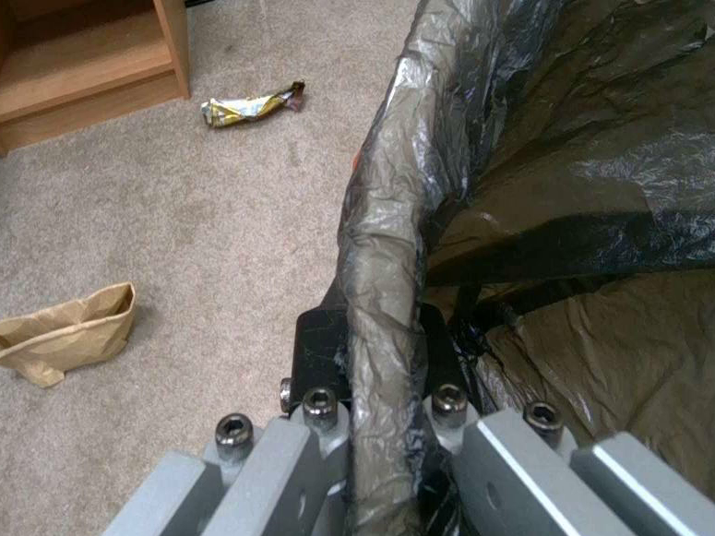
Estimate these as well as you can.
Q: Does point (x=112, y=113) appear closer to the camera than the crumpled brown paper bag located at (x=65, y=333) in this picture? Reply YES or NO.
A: NO
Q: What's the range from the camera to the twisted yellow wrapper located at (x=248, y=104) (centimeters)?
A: Estimated at 89.9 cm.
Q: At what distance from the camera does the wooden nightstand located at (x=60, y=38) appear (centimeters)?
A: 99.3 cm.
